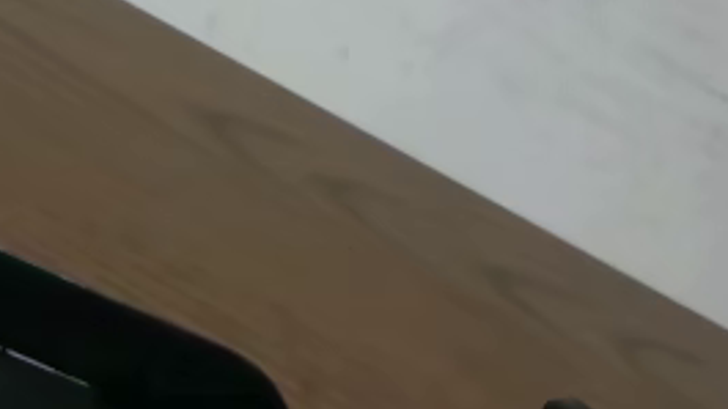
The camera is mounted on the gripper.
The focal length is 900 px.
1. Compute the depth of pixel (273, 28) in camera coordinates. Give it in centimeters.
That's 60.4 cm.
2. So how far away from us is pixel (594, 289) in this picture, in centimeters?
Pixel (594, 289) sits about 63.3 cm away.
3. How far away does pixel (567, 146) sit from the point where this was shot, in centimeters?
About 63.8 cm from the camera.
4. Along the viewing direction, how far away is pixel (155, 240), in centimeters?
41.1 cm, roughly.
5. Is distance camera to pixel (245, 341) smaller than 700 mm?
yes
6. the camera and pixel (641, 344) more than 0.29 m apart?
yes
